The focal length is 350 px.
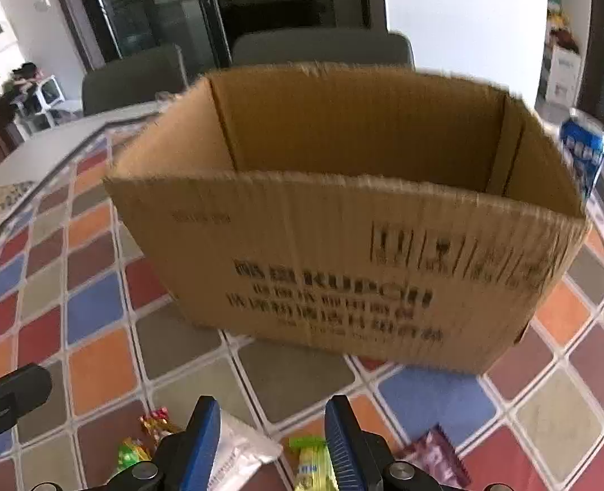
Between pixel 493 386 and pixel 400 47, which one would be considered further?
pixel 400 47

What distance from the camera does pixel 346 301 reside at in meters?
0.18

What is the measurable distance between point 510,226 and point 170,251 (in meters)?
0.17

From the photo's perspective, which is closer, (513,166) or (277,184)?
(277,184)

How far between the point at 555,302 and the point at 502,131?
0.15 meters

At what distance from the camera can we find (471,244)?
4.99 inches

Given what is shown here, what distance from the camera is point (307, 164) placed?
0.29 metres

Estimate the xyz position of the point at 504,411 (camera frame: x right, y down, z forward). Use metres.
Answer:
(0.144, 0.105, 0.190)

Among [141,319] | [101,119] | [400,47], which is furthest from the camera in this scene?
[101,119]

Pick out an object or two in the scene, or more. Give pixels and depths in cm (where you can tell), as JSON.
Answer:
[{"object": "open cardboard box", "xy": [358, 268], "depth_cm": 15.7}, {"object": "blue can", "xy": [583, 146]}, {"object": "purple wrapper", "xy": [436, 456], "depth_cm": 17.1}, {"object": "green snack packet", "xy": [312, 473], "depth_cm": 16.6}, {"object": "white sachet", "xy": [236, 462], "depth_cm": 16.7}]

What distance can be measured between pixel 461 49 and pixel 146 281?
1317mm

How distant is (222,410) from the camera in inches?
7.81

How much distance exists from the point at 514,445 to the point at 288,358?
0.575 feet

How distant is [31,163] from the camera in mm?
656

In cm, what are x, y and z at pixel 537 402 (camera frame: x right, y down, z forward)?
(17.4, 10.2, 19.0)

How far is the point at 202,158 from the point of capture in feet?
0.84

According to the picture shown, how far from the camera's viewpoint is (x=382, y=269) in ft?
0.50

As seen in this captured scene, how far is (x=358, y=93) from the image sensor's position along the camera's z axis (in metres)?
0.23
